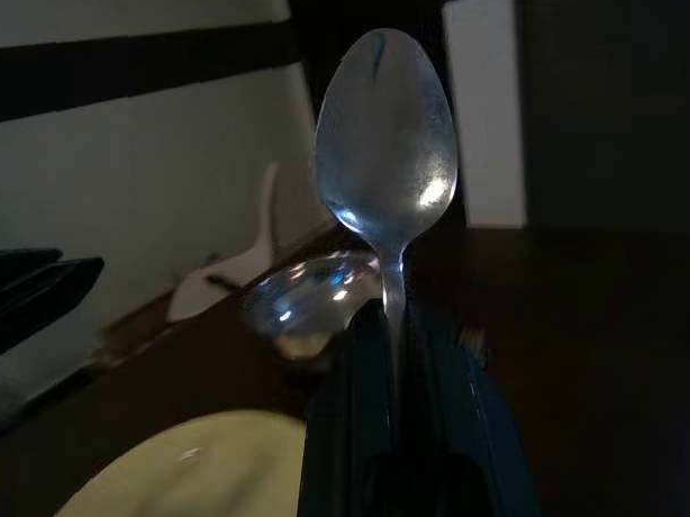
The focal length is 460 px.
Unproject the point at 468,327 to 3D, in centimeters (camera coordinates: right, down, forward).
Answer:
(11.6, 6.5, 43.0)

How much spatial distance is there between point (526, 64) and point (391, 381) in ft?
2.693

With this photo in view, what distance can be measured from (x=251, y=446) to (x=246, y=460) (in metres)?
0.012

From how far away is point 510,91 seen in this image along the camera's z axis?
2.529 feet

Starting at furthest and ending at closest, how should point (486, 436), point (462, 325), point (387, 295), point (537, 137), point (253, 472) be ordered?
1. point (537, 137)
2. point (462, 325)
3. point (253, 472)
4. point (387, 295)
5. point (486, 436)

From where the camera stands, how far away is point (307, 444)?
68 mm

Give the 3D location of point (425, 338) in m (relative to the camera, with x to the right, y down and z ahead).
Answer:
(0.015, 0.014, 0.082)

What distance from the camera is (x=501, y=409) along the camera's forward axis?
71 millimetres

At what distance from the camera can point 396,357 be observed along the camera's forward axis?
0.090 m

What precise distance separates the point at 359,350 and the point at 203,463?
296 mm

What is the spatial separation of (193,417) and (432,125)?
13.68 inches

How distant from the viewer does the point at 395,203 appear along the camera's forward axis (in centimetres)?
11.7

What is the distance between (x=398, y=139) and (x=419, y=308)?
47 millimetres

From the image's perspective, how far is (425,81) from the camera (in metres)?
0.119

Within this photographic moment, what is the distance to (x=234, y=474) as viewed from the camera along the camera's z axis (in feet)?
1.024

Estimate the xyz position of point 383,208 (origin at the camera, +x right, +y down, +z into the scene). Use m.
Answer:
(0.010, -0.013, 0.117)

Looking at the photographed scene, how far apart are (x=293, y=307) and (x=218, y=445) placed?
5.52 inches

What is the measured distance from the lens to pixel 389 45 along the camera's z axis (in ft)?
0.397

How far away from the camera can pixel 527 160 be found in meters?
0.790

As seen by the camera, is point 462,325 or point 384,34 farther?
point 462,325

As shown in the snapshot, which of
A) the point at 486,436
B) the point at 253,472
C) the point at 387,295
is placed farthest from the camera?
the point at 253,472

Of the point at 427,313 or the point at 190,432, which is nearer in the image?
the point at 427,313
